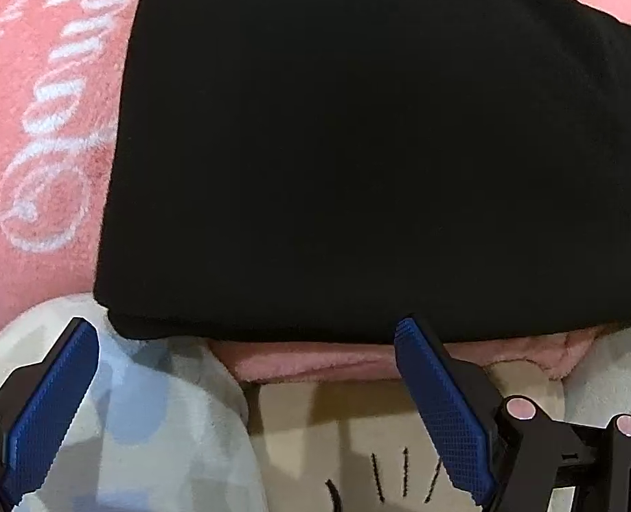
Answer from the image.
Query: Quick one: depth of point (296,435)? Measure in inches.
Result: About 7.5 inches.
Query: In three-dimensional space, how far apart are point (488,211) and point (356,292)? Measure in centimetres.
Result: About 5.6 centimetres.
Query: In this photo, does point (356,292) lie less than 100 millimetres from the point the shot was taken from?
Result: Nope.
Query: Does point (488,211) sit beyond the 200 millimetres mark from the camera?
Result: Nope.
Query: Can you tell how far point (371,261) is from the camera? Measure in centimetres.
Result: About 13.7 centimetres.
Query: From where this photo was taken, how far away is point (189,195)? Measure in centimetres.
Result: About 12.6 centimetres.
